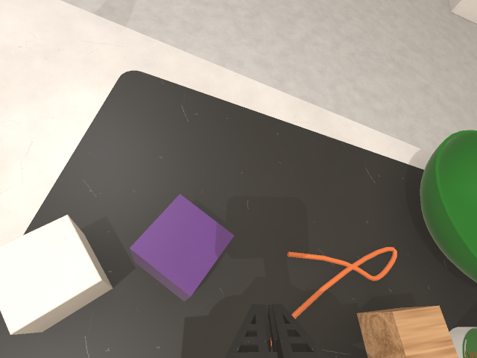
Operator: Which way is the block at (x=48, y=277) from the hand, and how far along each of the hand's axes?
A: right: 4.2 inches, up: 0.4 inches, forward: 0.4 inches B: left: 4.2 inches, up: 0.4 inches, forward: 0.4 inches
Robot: B: left: 4.2 inches, up: 0.4 inches, forward: 0.4 inches
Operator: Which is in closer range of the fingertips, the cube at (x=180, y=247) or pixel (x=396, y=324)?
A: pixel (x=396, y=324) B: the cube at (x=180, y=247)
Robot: B: the cube at (x=180, y=247)
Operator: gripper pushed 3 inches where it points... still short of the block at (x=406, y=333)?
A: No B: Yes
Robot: A: No
